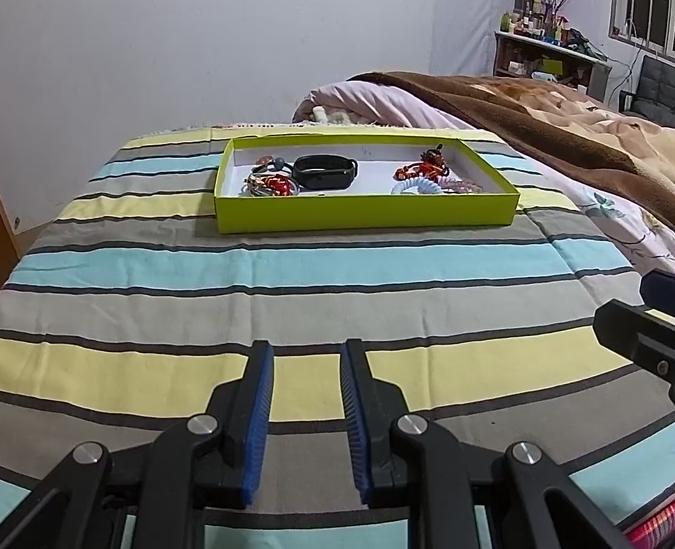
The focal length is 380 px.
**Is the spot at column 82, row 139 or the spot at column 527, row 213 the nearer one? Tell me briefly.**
The spot at column 527, row 213 is the nearer one.

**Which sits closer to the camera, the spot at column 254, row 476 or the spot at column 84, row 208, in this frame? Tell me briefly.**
Pretty sure it's the spot at column 254, row 476.

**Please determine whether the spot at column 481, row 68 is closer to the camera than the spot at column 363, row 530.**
no

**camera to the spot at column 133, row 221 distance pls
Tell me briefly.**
31.4 centimetres, roughly.

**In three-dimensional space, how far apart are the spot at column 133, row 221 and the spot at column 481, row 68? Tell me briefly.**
Close to 242.8 centimetres.

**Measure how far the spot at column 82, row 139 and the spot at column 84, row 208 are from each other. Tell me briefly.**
That's roughly 98.7 centimetres.

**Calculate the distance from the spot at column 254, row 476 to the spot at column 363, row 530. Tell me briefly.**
Just about 9.8 centimetres.

